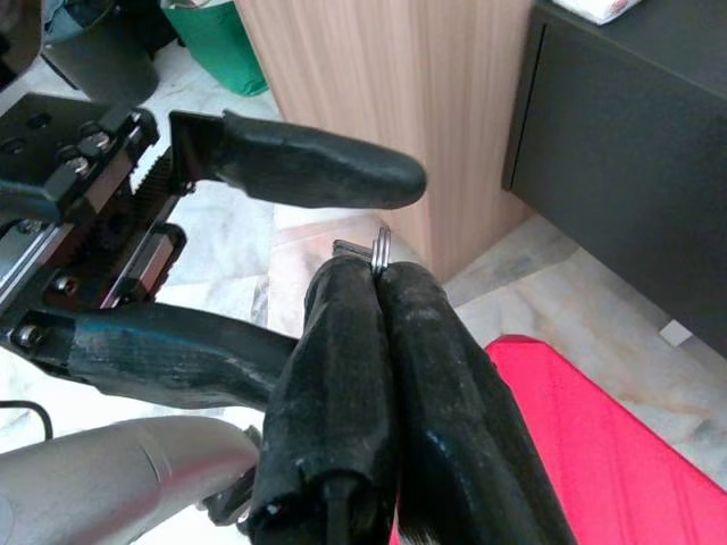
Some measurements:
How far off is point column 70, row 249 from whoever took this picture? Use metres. Roughly 0.114 metres.
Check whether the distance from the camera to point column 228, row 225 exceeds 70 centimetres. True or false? True.
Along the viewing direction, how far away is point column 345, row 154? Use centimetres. Somewhere near 14.3 centimetres.
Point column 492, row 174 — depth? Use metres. Approximately 0.728 metres.
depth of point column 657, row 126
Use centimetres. Depth: 50.1 centimetres.
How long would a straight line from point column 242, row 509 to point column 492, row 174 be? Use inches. Somewhere around 22.7 inches.
